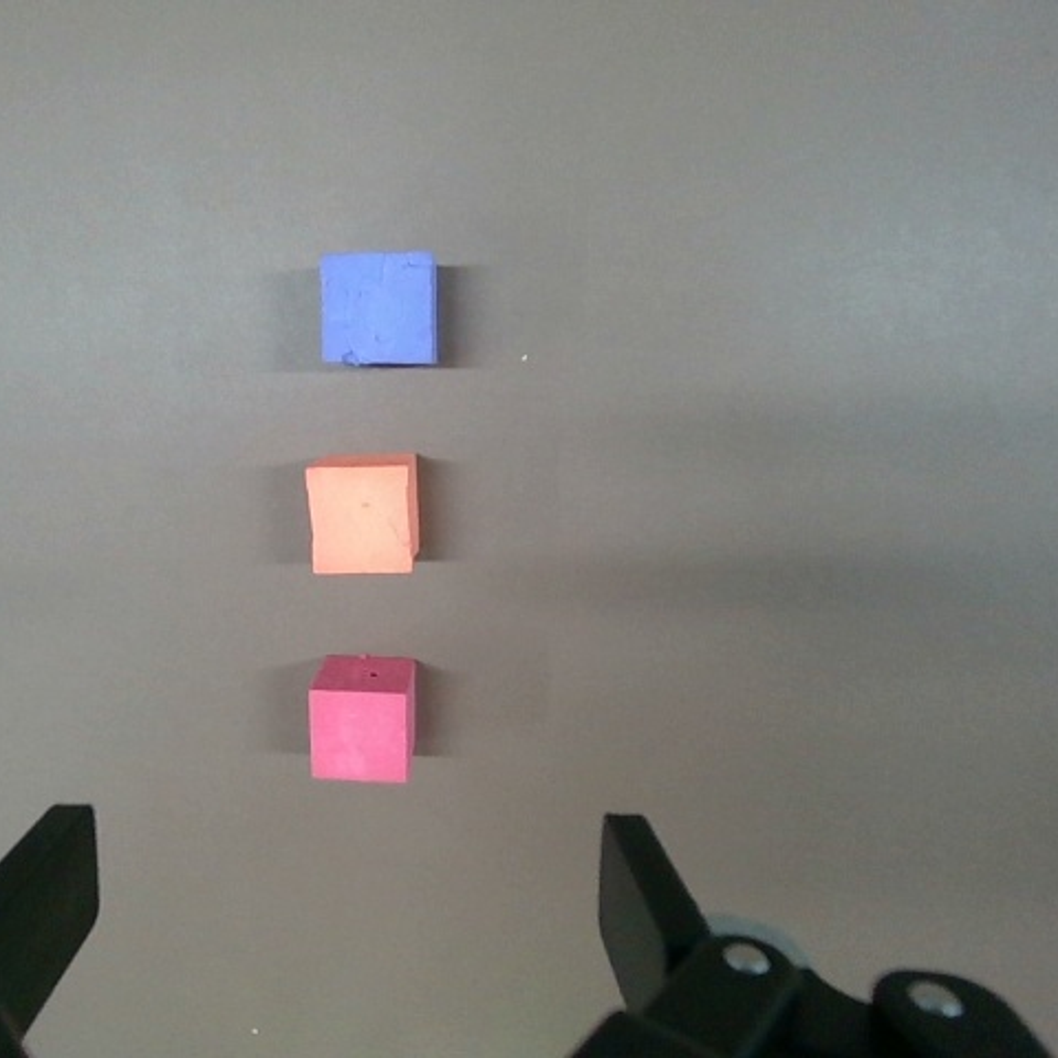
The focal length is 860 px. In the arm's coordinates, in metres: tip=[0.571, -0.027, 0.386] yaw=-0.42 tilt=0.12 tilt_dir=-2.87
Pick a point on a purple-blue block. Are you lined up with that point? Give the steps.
Purple-blue block: at (380, 296)
Spot straight below the gripper: (446, 532)
Error right in the picture ≈ -0.031 m
Error up in the picture ≈ 0.141 m
Picture right, in the arm's axes = (cos(yaw), sin(yaw)) = (cos(-0.42), sin(-0.42)) = (0.913, -0.408)
Picture up, in the arm's axes = (-sin(yaw), cos(yaw)) = (0.408, 0.913)
Move = error right * picture right + error up * picture up = -0.031 * (0.913, -0.408) + 0.141 * (0.408, 0.913) = (0.029, 0.141) m
Target = tip + move = (0.571, -0.027) + (0.029, 0.141) = (0.600, 0.114) m
Length of the move = sqrt(0.029^2 + 0.141^2) = 0.144 m
Lined up (within 0.02 m)? 0.144 >= 0.02, so no
